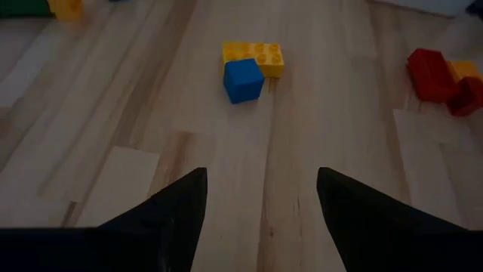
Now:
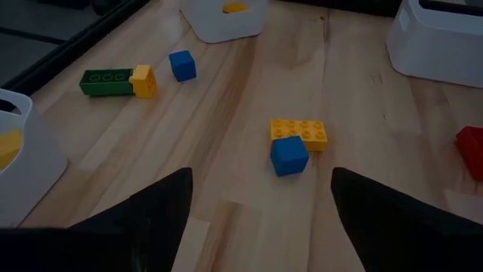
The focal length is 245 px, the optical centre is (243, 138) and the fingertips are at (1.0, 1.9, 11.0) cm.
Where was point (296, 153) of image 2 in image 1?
[250, 76]
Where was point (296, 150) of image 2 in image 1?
[251, 73]
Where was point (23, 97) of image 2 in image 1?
out of view
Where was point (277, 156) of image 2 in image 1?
[230, 81]
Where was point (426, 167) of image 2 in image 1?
[379, 89]
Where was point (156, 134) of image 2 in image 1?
[88, 63]
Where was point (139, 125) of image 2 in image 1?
[64, 53]
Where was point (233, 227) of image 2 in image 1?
[186, 157]
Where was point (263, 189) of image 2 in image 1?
[216, 117]
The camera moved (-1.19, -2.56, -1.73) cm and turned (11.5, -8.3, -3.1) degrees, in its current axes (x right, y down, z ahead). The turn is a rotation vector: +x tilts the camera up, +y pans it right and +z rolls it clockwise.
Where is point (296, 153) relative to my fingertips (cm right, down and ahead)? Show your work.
Same point in image 1: (250, 76)
Lens distortion: small
With the camera's turn undone = (250, 76) rotated by (-11.5, 8.3, 3.1) degrees = (287, 127)
Parallax in y = 127 - 153 = -26 px
Pixels from centre = 127 - 138 = -11 px
Depth = (focal length * move down - pixels from centre * move ahead) / parallax = (245 * (-2.56) - (-11) * (-1.73)) / (-26) = (-627.2 - 19.03) / (-26) = -646.23 / (-26) = 24.9 cm
Right of the camera = (x - centre x) * depth / focal length = (296 - 243) * 24.9 / 245 = 5.4 cm
Down from the camera = (y - centre y) * depth / focal length = (153 - 138) * 24.9 / 245 = 1.5 cm
Offset = (right, down, depth) - fingertips = (5.4, 1.5, 24.9) - (1.0, 1.9, 11.0) = (4.4, -0.4, 13.9) cm
Would the fingertips close on that exact spot? no
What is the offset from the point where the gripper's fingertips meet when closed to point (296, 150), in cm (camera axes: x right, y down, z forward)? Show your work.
Same point in image 1: (251, 73)
Lens distortion: small
With the camera's turn undone = (251, 73) rotated by (-11.5, 8.3, 3.1) degrees = (288, 125)
Parallax in y = 125 - 150 = -25 px
Pixels from centre = 125 - 138 = -13 px
Depth = (focal length * move down - pixels from centre * move ahead) / parallax = (245 * (-2.56) - (-13) * (-1.73)) / (-25) = (-627.2 - 22.49) / (-25) = -649.69 / (-25) = 26.0 cm
Right of the camera = (x - centre x) * depth / focal length = (296 - 243) * 26.0 / 245 = 5.6 cm
Down from the camera = (y - centre y) * depth / focal length = (150 - 138) * 26.0 / 245 = 1.3 cm
Offset = (right, down, depth) - fingertips = (5.6, 1.3, 26.0) - (1.0, 1.9, 11.0) = (4.6, -0.6, 15.0) cm
Would the fingertips close on that exact spot? no
